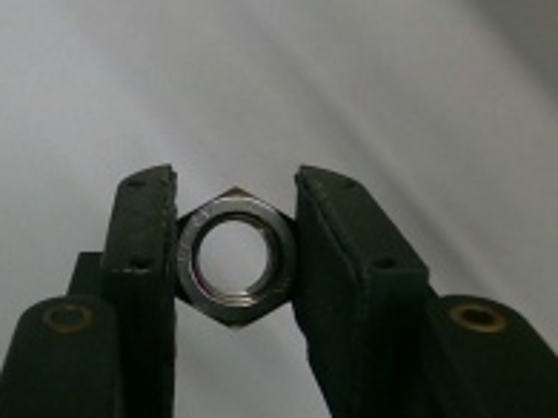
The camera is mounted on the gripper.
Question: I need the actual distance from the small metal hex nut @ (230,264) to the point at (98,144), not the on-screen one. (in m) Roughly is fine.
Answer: 0.04

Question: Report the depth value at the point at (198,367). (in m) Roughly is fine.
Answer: 0.15

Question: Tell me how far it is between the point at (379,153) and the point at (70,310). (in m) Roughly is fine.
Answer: 0.11

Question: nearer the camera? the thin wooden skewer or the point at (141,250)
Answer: no thin wooden skewer in this image

